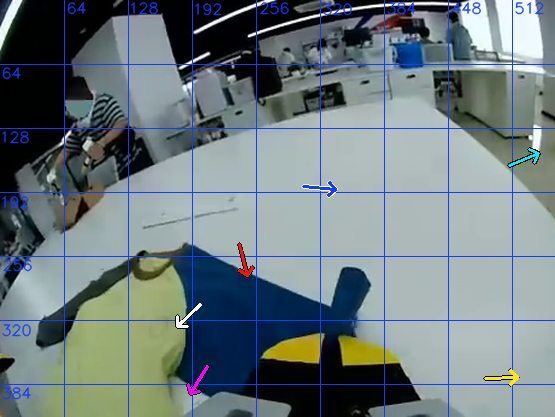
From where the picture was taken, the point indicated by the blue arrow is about 392 mm away.
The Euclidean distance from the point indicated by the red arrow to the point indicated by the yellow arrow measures 285 mm.
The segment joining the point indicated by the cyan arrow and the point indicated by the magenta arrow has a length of 2761 mm.
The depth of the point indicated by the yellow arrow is 85 mm.
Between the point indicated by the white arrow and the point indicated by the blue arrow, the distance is 295 mm.
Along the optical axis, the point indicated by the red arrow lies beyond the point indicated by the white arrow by 51 mm.
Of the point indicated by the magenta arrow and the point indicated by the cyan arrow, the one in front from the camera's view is the point indicated by the magenta arrow.
